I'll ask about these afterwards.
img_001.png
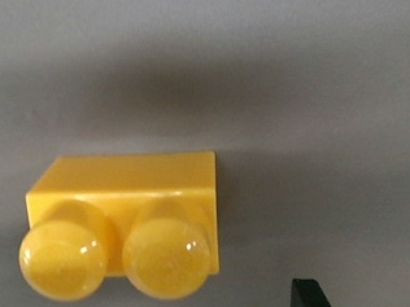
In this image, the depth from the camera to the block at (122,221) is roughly 16.1 centimeters.
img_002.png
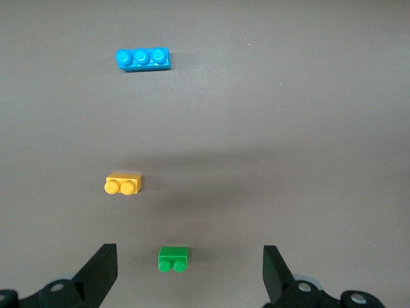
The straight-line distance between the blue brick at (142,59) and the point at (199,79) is 11.7 centimeters.
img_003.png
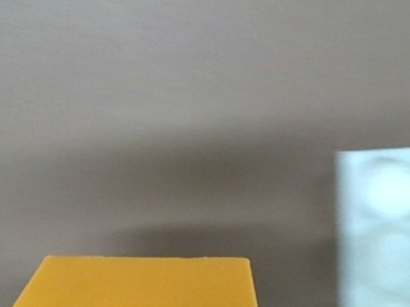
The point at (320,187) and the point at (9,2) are 16.5 centimeters apart.
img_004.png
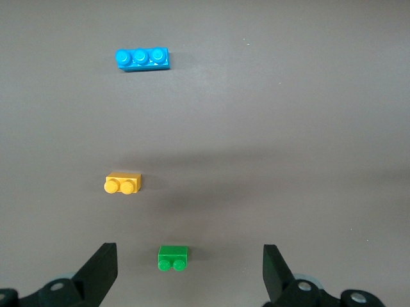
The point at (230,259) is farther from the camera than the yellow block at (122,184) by 10.0 centimeters.
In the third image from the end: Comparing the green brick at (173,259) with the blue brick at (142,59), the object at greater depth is the green brick.
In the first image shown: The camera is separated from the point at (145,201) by 15.9 centimeters.
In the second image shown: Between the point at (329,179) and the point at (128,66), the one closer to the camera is the point at (128,66).
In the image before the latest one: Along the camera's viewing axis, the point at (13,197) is 25.2 centimeters out.
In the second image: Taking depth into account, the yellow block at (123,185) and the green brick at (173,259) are 19.6 centimeters apart.
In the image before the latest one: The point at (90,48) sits 24.4 centimeters from the camera.
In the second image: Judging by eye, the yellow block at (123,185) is 48.5 centimeters from the camera.
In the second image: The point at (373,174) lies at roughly 55.7 centimeters from the camera.
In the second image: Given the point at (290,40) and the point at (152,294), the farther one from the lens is the point at (152,294).
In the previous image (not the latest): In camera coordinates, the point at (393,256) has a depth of 25.5 centimeters.
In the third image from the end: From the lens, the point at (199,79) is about 50.4 centimeters away.
